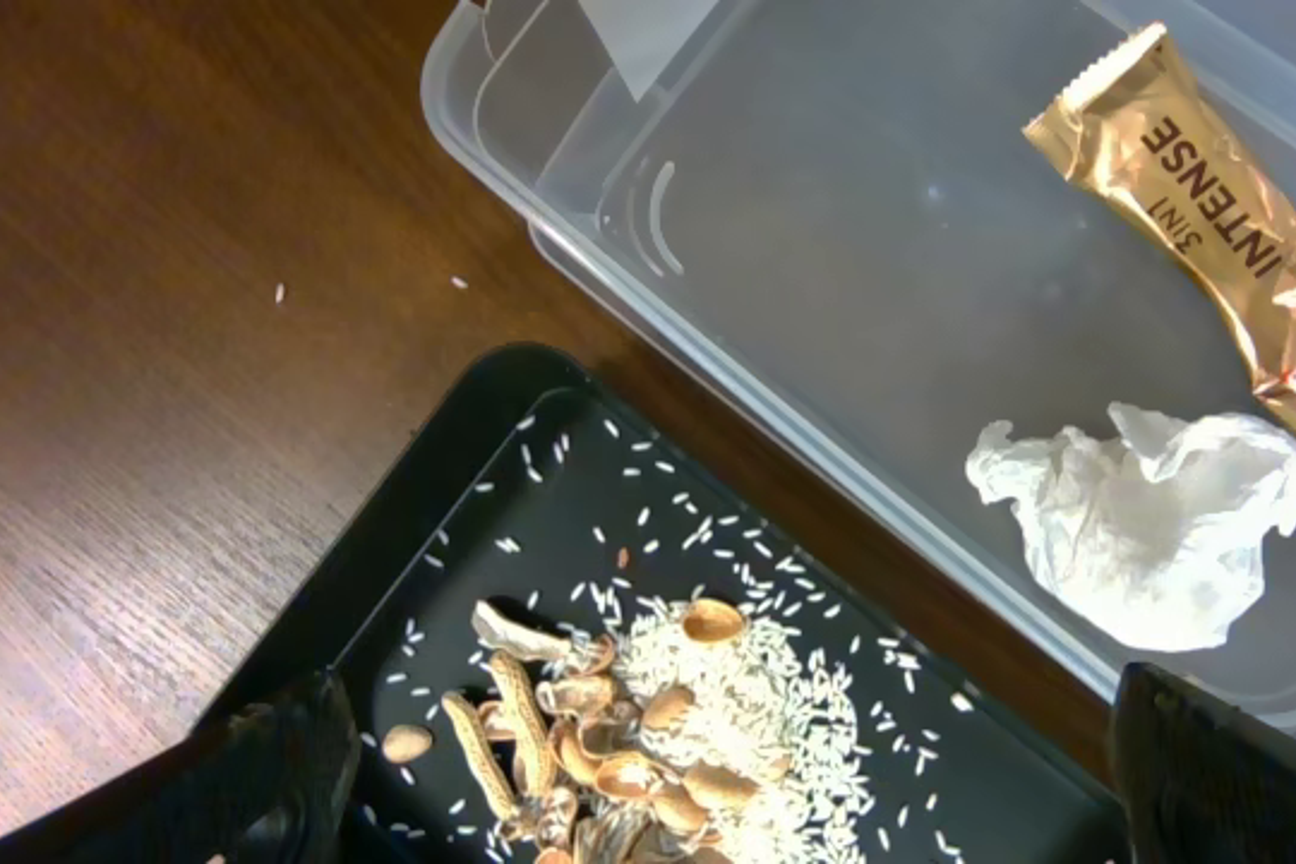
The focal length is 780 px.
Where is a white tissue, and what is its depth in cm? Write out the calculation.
Position in the image: (1150, 507)
Edge pixels: (1125, 645), (1148, 410)
Size in pixels = sqrt((1148 - 1125)^2 + (645 - 410)^2) = 236 px
True size: about 6.4 cm
Distance = focal length * true size / size in pixels = 780 * 6.4 / 236 = 21.2 cm
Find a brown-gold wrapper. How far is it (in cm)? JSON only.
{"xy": [1129, 133], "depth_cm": 22.8}
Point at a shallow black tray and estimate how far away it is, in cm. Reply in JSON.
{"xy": [409, 572], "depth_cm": 27.7}
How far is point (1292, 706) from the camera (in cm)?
24.4
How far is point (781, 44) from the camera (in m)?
0.274
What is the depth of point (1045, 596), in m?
0.252
